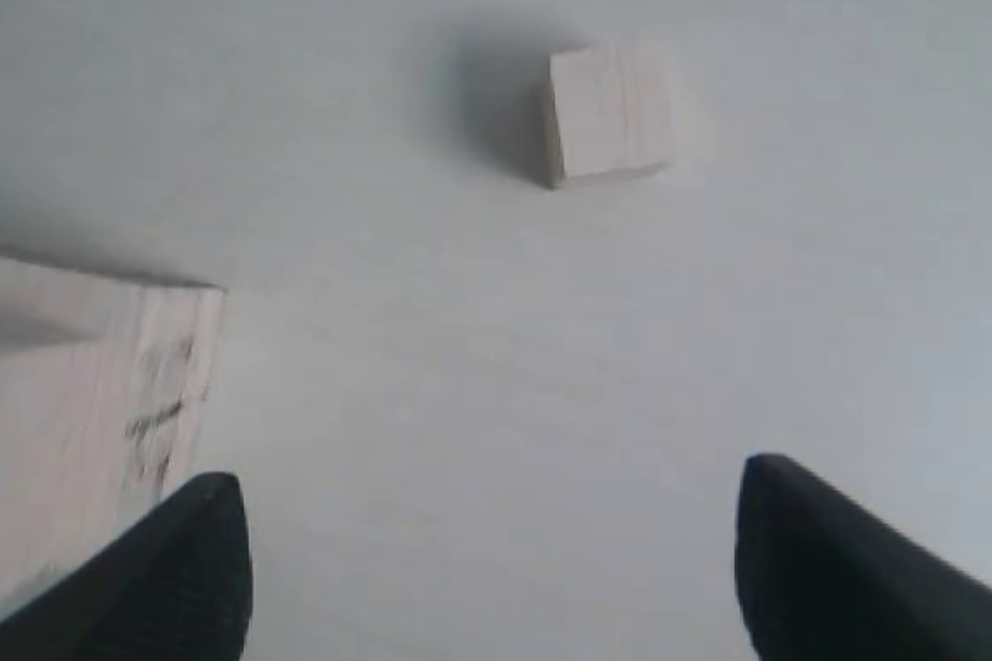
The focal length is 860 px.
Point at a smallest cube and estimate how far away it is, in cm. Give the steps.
Pixel: (606, 96)
Edge pixels: (600, 47), (613, 178)
Size in the image = √((613 − 600)² + (178 − 47)²) = 132 px
Physical size ≈ 4.4 cm
Distance = focal length × physical size ÷ size in the image = 860 × 4.4 ÷ 132 = 28.7 cm
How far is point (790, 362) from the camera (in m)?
0.326
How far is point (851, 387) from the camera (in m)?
0.327
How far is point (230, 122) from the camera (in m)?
0.321
